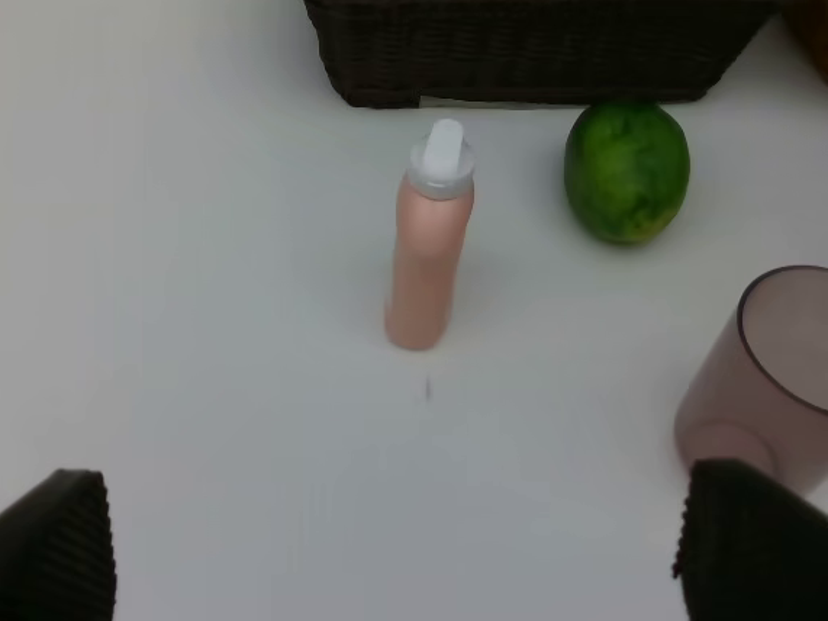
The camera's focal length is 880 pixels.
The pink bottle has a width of 29 mm.
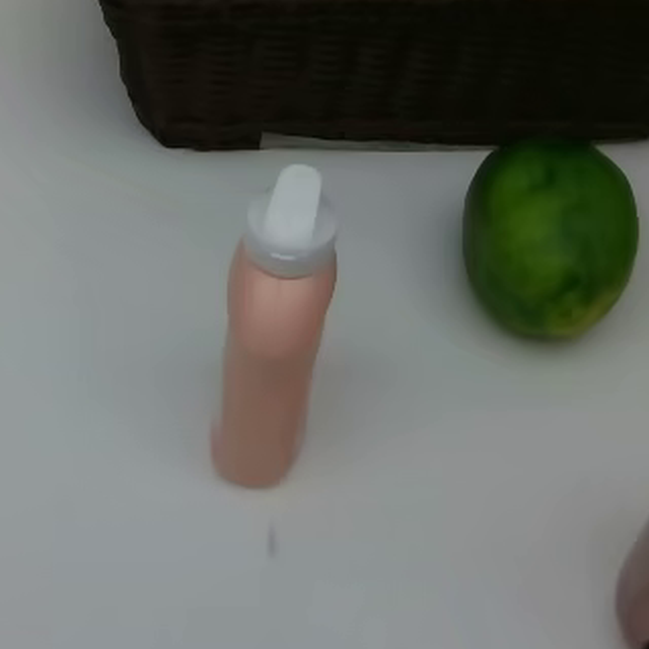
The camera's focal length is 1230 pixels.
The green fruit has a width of 62 mm.
